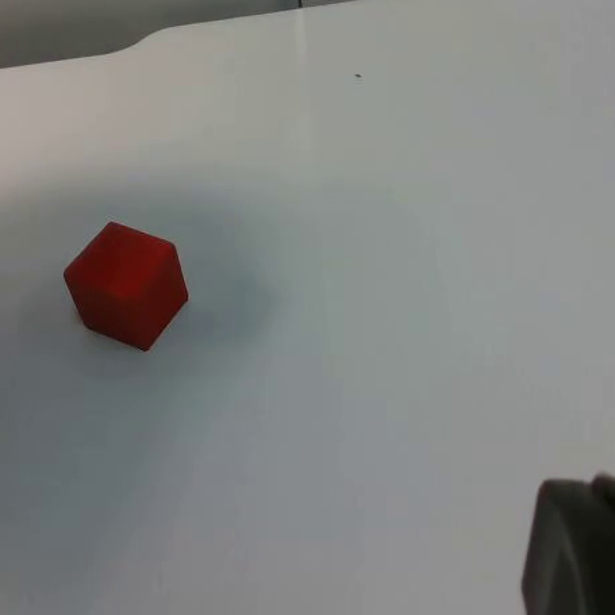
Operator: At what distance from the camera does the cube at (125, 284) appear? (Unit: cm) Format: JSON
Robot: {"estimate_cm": 47.2}
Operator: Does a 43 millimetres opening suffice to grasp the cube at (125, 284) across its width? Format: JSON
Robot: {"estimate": false}
